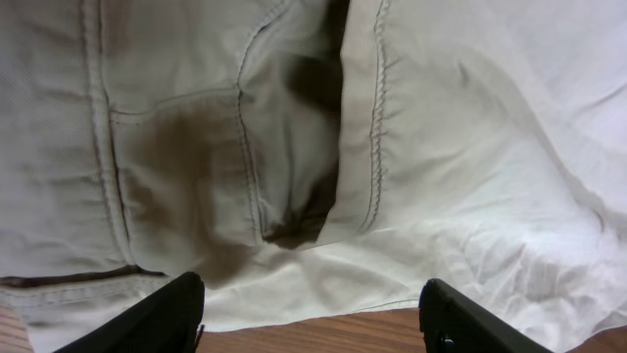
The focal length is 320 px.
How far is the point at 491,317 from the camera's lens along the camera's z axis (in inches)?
2.64

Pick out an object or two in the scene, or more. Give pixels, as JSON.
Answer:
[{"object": "shorts", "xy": [471, 147]}]

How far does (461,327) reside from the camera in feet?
0.233

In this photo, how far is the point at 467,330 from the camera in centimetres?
6.8

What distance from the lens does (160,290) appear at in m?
0.077

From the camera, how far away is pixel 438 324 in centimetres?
8.3

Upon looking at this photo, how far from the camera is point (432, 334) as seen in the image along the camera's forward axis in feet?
0.284

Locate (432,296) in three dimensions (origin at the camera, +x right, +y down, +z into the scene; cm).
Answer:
(3.2, 3.3, 8.7)

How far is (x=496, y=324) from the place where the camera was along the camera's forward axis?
0.210 ft

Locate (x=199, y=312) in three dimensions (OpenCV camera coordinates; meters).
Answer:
(-0.034, 0.040, 0.093)

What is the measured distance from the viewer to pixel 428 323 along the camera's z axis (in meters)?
0.089
